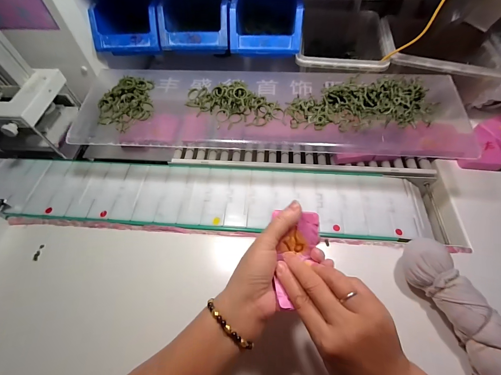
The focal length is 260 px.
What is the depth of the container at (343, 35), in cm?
52.7
